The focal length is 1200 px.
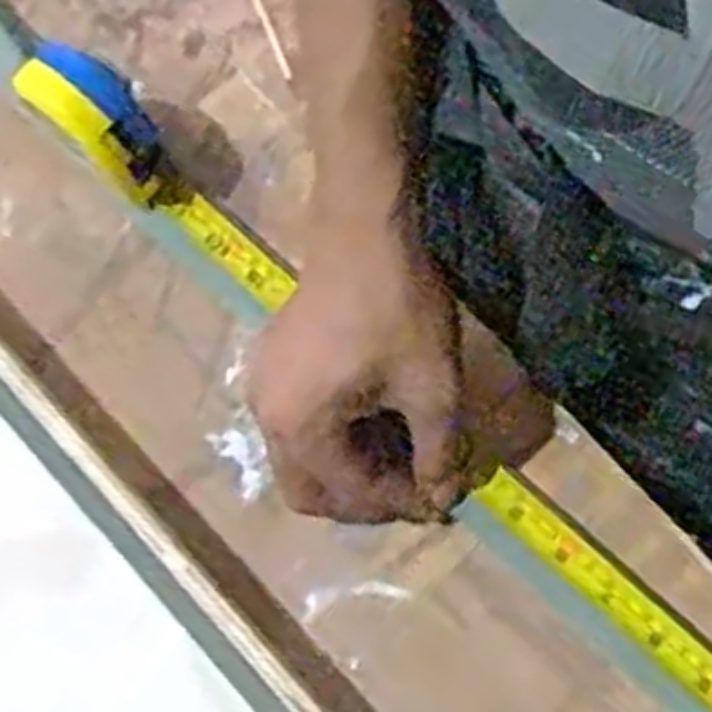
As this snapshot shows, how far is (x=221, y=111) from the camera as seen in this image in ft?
1.914

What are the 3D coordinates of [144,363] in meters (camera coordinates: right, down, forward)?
(-0.093, 0.003, 0.551)

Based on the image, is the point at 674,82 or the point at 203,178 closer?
the point at 674,82

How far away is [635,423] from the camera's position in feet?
1.628

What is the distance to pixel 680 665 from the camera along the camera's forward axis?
0.467 meters

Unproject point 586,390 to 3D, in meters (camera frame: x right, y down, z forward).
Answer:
(0.096, 0.014, 0.494)

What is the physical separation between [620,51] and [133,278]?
295 millimetres

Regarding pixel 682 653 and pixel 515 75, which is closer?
pixel 515 75

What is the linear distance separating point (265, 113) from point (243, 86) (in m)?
0.017

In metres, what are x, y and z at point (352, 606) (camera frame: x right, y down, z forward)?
(-0.001, 0.104, 0.502)

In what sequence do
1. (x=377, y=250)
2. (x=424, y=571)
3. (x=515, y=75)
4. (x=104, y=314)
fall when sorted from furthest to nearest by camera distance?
(x=104, y=314), (x=424, y=571), (x=377, y=250), (x=515, y=75)

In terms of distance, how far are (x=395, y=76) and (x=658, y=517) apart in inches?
8.37

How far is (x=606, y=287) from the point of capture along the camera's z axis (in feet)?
1.413

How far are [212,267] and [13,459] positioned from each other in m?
0.119

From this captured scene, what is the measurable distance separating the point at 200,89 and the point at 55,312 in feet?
0.410

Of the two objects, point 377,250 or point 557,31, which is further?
point 377,250

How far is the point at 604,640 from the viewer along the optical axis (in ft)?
1.595

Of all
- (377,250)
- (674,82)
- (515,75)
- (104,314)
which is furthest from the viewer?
(104,314)

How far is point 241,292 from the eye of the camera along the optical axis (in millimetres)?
554

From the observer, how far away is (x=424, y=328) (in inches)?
17.52

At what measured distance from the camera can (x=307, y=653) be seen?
51.0 centimetres

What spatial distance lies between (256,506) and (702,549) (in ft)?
0.625

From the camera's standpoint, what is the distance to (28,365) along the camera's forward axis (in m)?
0.551
